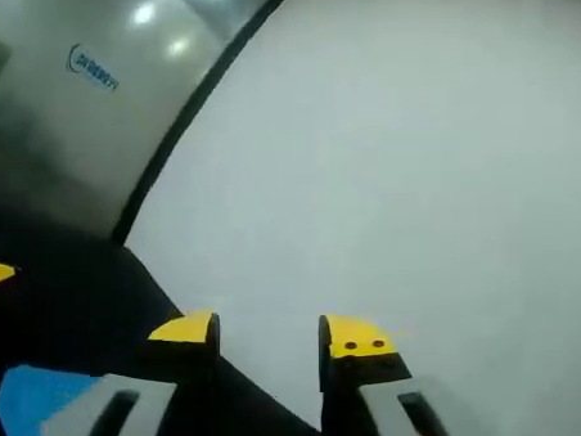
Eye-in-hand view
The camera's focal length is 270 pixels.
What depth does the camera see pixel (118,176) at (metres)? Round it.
About 0.91m.
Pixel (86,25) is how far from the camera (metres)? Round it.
About 0.54m.
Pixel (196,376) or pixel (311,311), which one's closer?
Pixel (196,376).
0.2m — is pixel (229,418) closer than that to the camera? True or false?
False.
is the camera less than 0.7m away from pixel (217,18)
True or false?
False.
